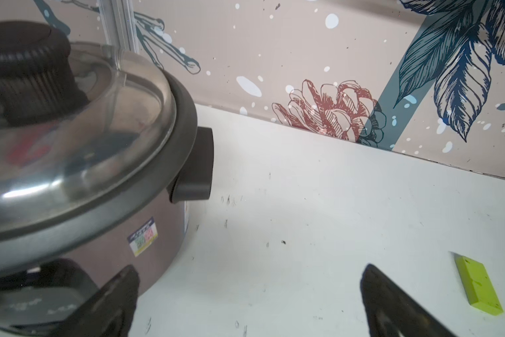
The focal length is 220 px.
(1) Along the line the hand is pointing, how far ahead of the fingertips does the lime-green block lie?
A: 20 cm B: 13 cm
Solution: B
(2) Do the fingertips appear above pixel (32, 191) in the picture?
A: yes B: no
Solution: B
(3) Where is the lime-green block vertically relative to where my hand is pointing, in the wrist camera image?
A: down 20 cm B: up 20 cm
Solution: A
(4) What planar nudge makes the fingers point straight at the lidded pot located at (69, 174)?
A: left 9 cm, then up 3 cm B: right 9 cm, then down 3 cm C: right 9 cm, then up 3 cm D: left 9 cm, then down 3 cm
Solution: A
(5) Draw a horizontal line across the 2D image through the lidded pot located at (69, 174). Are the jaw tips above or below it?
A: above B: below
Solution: B
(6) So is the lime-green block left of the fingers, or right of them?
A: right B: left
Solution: A
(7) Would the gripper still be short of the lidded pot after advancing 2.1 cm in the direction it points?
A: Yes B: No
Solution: A
